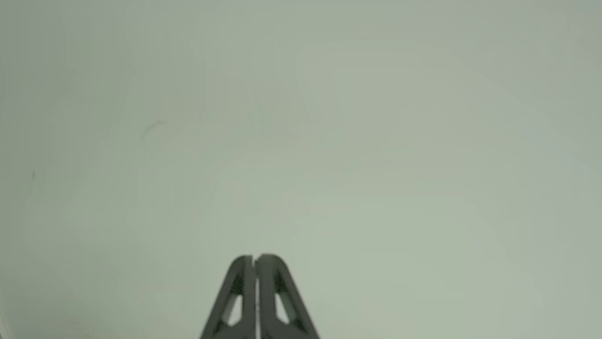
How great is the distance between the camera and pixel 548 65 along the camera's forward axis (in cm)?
56.7

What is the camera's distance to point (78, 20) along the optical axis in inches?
19.33

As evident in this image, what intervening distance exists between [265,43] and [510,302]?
1.819ft

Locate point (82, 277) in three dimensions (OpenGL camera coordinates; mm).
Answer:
(-343, -167, -624)

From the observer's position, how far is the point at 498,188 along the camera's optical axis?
2.055 feet

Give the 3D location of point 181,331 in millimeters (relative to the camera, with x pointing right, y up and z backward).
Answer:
(-201, -273, -680)

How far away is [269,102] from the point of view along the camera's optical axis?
55.0 centimetres

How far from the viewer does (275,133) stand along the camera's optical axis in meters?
0.566

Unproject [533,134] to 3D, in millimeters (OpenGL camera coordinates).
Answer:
(297, 42, -600)

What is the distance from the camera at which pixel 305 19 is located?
0.519m

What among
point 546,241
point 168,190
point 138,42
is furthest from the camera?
point 546,241

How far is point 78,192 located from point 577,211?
707mm

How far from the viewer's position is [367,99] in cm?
56.1

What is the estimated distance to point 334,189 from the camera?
0.605 metres

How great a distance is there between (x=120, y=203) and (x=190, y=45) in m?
0.237

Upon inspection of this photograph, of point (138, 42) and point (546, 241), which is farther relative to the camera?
point (546, 241)

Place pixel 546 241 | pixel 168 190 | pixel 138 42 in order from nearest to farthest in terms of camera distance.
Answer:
pixel 138 42
pixel 168 190
pixel 546 241

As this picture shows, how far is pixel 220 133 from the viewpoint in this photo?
0.558 meters

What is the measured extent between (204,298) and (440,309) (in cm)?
38.3

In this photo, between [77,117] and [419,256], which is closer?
[77,117]

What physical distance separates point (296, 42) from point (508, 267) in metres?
0.465

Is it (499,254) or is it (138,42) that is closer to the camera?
(138,42)

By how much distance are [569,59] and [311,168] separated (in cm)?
32.9
